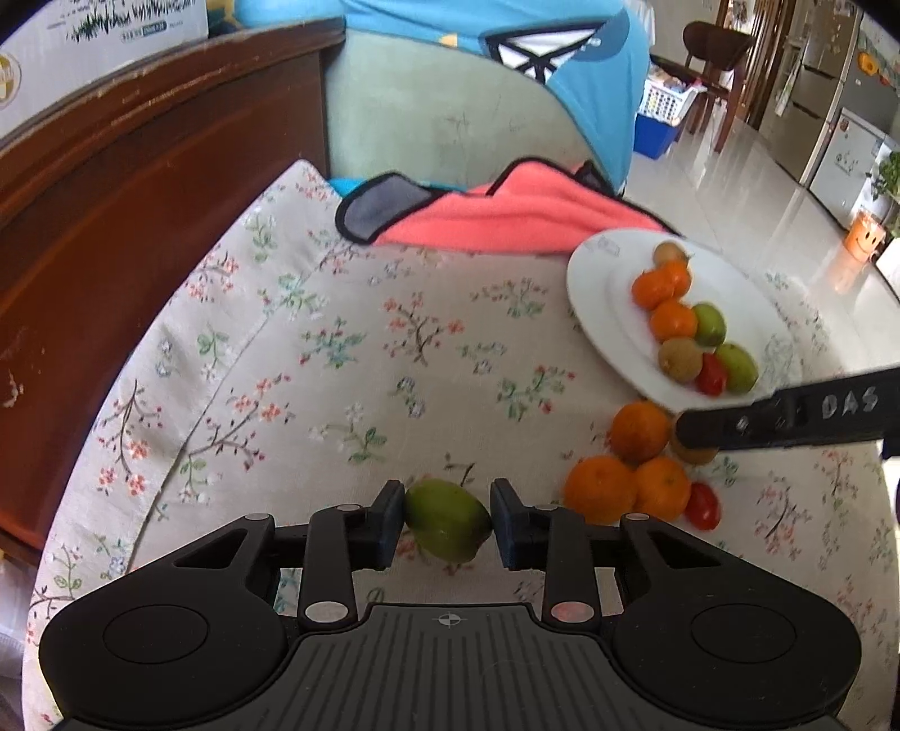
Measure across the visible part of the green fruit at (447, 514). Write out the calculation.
True span ≈ 2.4 cm
Edges: (423, 548), (465, 490)
Span in pixels = √((465 − 423)² + (548 − 490)²) = 72 px
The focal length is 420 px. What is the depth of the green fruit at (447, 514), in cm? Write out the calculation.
Distance = focal length × true span / span in pixels = 420 × 2.4 / 72 = 14.0 cm
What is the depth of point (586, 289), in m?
0.28
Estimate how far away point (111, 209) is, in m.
0.15
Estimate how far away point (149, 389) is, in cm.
18.3
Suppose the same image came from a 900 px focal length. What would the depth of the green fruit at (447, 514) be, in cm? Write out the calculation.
Distance = focal length × true span / span in pixels = 900 × 2.4 / 72 = 30.0 cm
